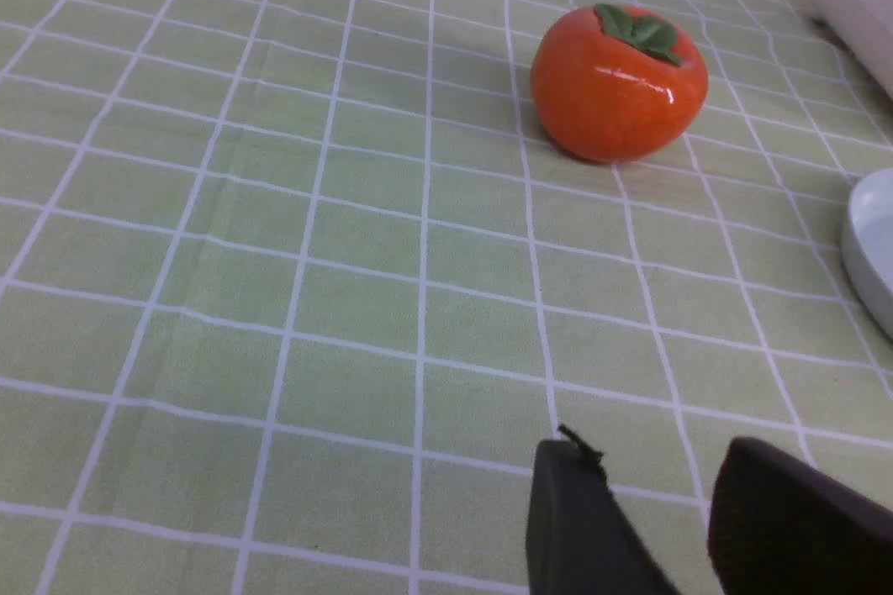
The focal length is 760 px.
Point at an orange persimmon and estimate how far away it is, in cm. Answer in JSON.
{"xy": [615, 81], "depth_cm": 32.4}
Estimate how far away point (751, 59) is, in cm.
49.6
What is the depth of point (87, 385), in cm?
22.1
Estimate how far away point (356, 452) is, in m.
0.216
